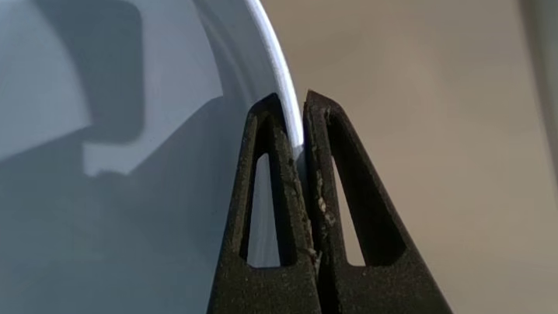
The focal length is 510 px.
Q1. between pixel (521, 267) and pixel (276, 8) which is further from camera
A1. pixel (276, 8)

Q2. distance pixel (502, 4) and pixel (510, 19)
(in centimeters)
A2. 1.0

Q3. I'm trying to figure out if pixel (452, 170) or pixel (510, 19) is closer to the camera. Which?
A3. pixel (510, 19)

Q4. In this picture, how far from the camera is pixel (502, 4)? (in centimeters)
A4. 29.4

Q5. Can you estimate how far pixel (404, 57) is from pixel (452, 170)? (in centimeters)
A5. 8.5

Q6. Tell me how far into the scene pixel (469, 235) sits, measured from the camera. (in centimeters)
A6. 36.5

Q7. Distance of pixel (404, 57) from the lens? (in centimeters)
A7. 34.5

